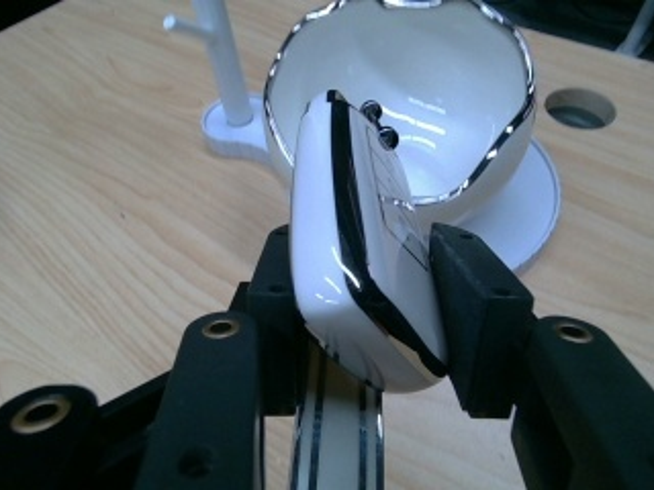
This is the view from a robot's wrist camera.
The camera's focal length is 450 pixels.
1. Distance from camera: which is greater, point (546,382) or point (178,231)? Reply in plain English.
Point (178,231).
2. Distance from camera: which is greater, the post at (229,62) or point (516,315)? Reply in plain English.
The post at (229,62).
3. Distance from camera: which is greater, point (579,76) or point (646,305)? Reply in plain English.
Point (579,76).
